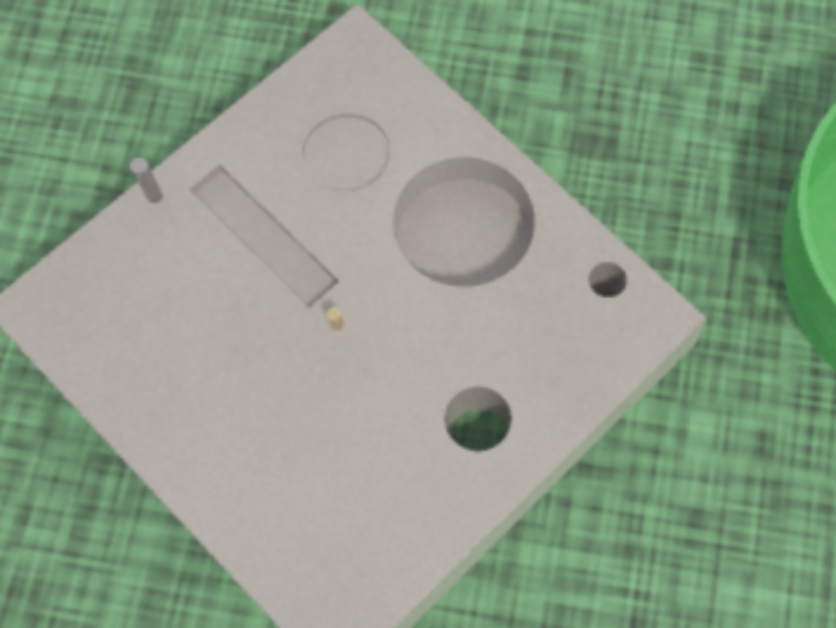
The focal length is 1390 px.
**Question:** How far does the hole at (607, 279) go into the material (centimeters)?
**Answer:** 2.3

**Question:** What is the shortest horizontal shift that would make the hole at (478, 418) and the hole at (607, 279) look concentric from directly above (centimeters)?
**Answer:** 6.1

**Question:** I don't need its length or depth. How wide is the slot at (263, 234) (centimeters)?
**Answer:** 1.3

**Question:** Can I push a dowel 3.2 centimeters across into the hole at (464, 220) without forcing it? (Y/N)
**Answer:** Y.

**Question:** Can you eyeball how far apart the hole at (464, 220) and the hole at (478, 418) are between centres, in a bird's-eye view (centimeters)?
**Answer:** 6.6

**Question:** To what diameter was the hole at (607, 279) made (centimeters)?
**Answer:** 1.2

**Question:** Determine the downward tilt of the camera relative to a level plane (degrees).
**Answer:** 69

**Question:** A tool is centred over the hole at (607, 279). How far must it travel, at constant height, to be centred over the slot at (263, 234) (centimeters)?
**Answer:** 11.1

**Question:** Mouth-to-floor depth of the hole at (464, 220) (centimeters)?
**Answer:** 1.7

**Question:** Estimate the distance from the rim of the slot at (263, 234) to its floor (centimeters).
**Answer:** 0.5

